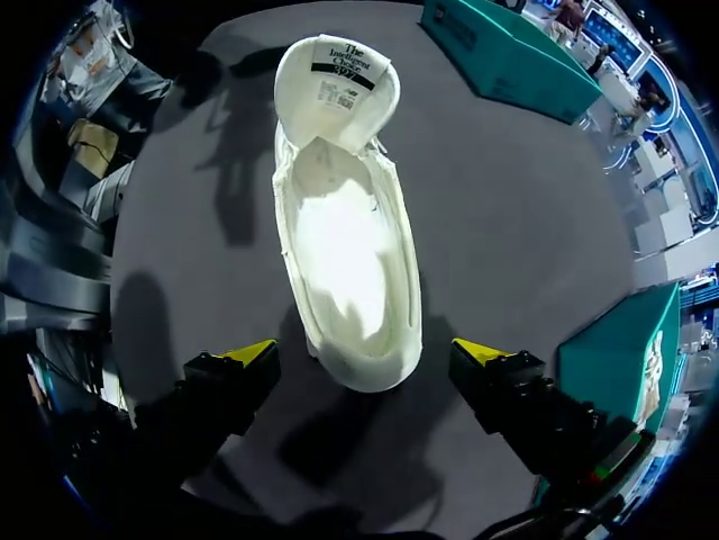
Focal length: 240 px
- Which of these is closer to the viewer: point (537,172) or point (421,318)?
- Point (421,318)
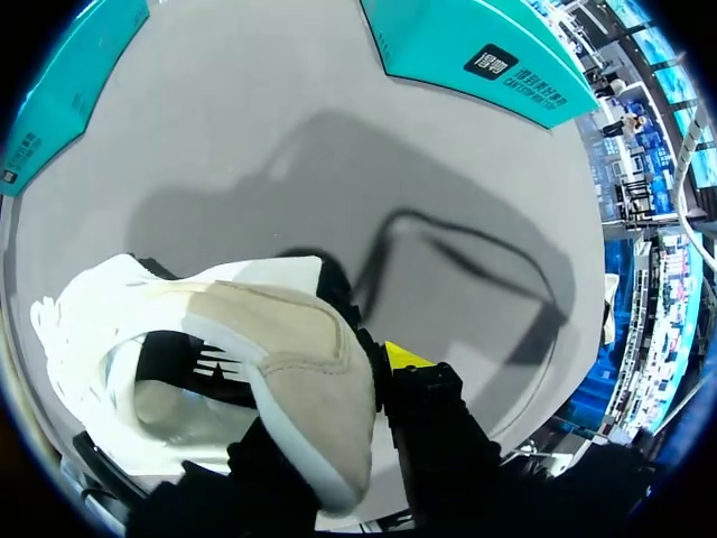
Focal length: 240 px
- Which of these is closer to the viewer: point (512,316) or point (188,99)?
- Point (188,99)
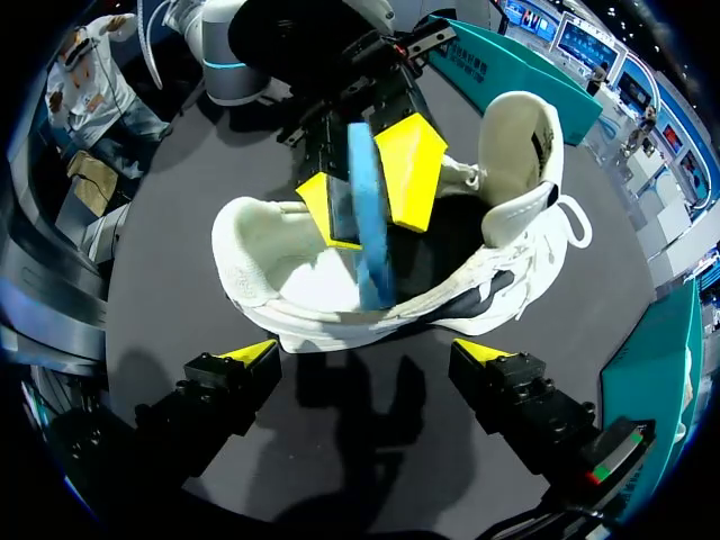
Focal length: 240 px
- Which of these is closer to the viewer: point (369,164) or point (182,240)?
- Point (369,164)
